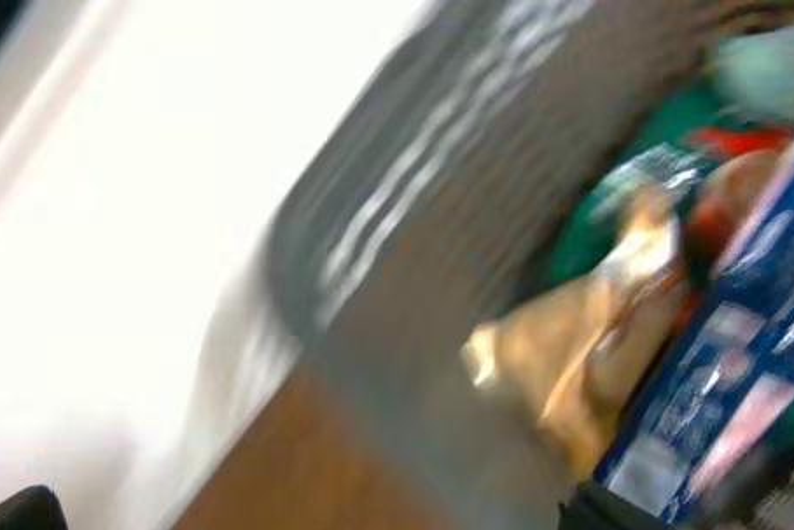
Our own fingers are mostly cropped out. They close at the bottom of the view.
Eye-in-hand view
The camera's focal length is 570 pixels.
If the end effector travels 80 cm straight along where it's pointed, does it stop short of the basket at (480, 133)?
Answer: No.
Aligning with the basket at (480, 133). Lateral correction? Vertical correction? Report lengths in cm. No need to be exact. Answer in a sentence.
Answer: Move 10 cm to the right and 2 cm up.
